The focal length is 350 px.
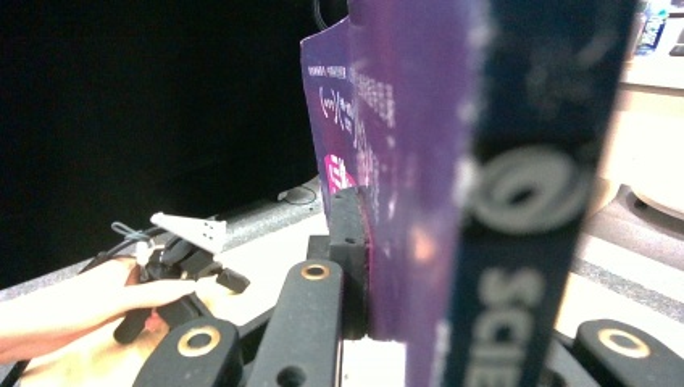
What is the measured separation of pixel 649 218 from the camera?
1.596 m

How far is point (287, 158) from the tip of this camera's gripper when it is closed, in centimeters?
156.7

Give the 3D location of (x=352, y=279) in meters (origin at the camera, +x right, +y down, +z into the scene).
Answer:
(0.003, 0.021, 0.088)

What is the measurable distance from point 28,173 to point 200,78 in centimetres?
59.4

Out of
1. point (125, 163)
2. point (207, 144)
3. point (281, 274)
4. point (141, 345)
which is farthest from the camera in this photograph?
point (207, 144)

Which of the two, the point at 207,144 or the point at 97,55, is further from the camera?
the point at 207,144

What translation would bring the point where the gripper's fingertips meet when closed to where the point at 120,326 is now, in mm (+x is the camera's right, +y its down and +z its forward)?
(-248, 136, 265)

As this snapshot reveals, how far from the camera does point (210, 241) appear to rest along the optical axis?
35.0 cm

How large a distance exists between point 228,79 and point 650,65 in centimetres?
144.1

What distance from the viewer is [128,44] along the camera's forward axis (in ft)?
3.461

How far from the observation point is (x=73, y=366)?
373mm

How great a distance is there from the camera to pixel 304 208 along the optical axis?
1.806m

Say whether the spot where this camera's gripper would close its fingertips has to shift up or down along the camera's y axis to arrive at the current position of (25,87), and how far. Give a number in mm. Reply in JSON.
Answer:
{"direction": "up", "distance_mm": 299}

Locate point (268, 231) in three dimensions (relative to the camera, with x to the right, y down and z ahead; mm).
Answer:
(-330, 171, 1616)

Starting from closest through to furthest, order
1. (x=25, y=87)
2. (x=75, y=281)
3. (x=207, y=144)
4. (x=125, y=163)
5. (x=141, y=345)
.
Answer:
(x=75, y=281)
(x=141, y=345)
(x=25, y=87)
(x=125, y=163)
(x=207, y=144)

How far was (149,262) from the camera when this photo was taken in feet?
1.151

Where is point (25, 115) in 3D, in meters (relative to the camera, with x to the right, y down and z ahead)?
(-0.881, -0.221, 0.971)

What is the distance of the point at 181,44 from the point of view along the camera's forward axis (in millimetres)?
1154

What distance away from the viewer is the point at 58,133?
1.037 metres

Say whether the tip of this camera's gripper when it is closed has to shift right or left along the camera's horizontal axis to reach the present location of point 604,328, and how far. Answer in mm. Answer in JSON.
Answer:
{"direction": "right", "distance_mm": 39}

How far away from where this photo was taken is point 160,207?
1.342 m

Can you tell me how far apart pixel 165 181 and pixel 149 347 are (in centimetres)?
104.6

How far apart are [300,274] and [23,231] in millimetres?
1412

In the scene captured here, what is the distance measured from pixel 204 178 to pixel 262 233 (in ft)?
1.202

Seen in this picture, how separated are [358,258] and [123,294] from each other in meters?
0.331

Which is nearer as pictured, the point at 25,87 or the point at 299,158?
the point at 25,87
